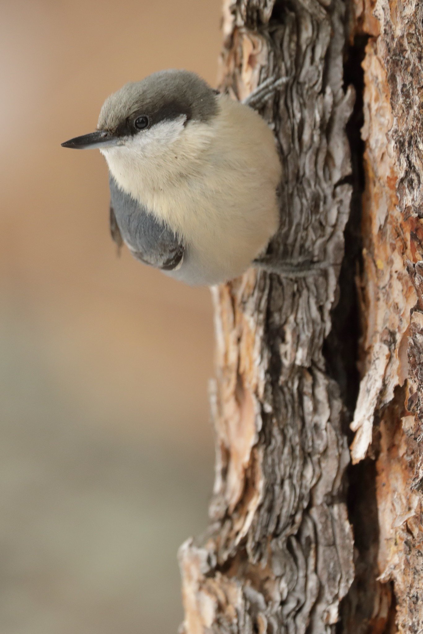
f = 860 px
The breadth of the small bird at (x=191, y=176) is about 51 millimeters.
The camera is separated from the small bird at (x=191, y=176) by 235 millimeters.
